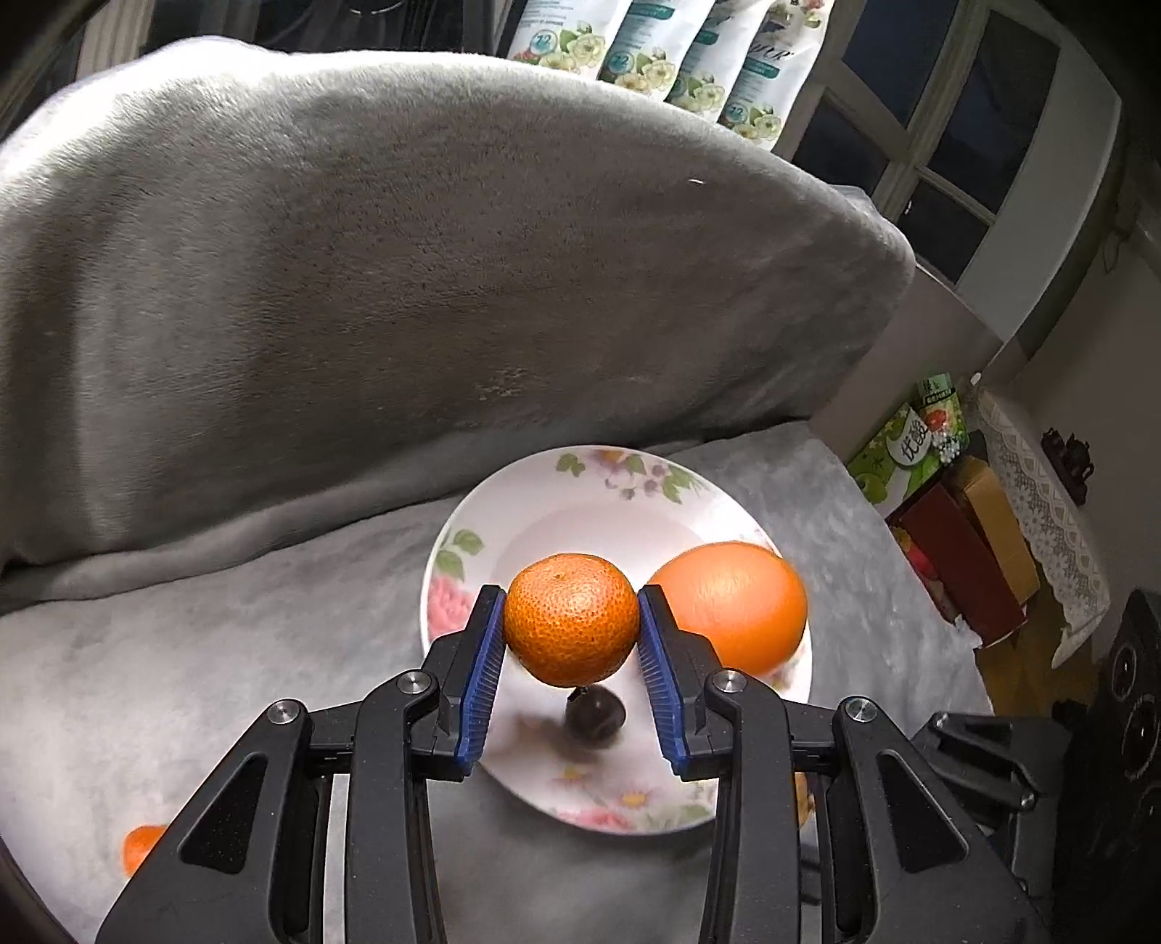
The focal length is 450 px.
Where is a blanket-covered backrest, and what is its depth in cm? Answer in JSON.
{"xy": [436, 255], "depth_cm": 11.9}
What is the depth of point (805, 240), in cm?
18.6
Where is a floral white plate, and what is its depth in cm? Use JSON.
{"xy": [509, 523], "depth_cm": 19.5}
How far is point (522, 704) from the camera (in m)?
0.155
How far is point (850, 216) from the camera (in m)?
0.187
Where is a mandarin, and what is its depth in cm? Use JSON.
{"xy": [570, 619], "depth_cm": 10.1}
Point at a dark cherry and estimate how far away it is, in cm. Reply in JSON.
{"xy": [596, 717], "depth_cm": 15.1}
